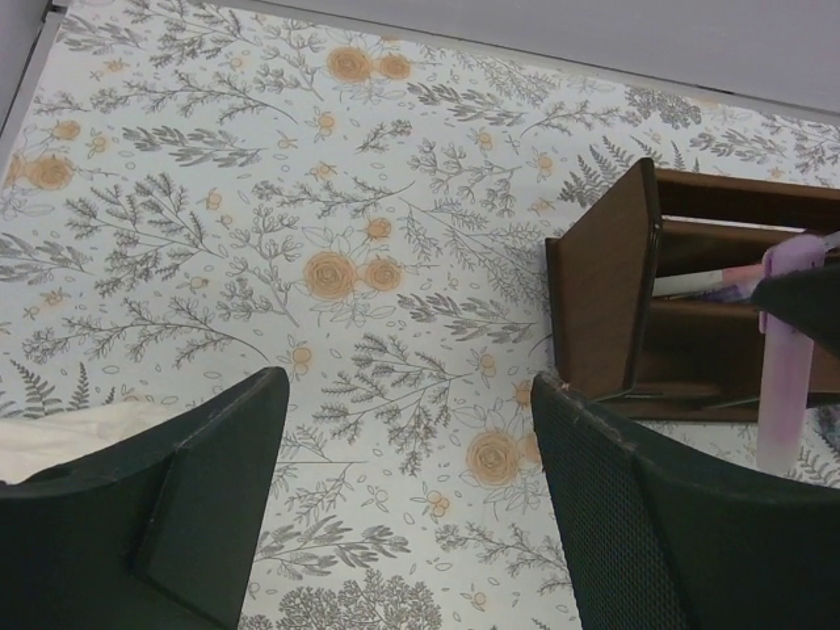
**In order to align with the organiser seen at (660,360), should the arm translate left or right?**
right

**By how much should the gripper move forward to bring its tips level with the organiser seen at (660,360) (inches)? A rough figure will do.**
6 in

**Is the pink marker seen at (789,351) within a radius of 3 in around the gripper fingertips? (yes/no)**
no

